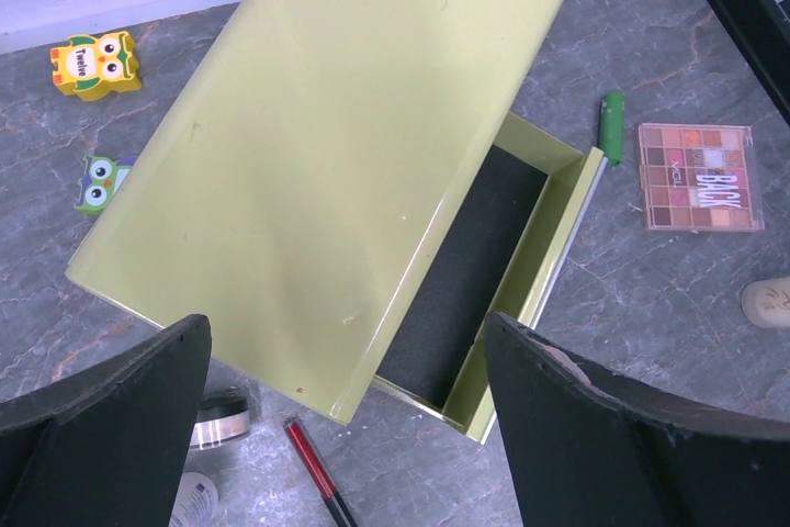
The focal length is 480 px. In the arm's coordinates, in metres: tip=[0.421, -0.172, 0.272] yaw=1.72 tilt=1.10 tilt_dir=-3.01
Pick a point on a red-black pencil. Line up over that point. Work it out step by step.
Red-black pencil: pixel (331, 499)
Where the gripper would land: (341, 338)
Offset right in the picture ≈ -0.006 m
Offset up in the picture ≈ -0.114 m
Picture right, in the arm's axes = (cos(yaw), sin(yaw)) = (cos(1.72), sin(1.72)) = (-0.149, 0.989)
Picture up, in the arm's axes = (-sin(yaw), cos(yaw)) = (-0.989, -0.149)
Move = offset right × picture right + offset up × picture up = -0.006 × (-0.149, 0.989) + (-0.114) × (-0.989, -0.149) = (0.114, 0.011) m
New position = tip + move = (0.421, -0.172) + (0.114, 0.011) = (0.535, -0.161) m
Length of the move = √(0.114² + 0.011²) = 0.115 m
Lined up to begin with (within 0.02 m)? 0.115 ≥ 0.02, so no
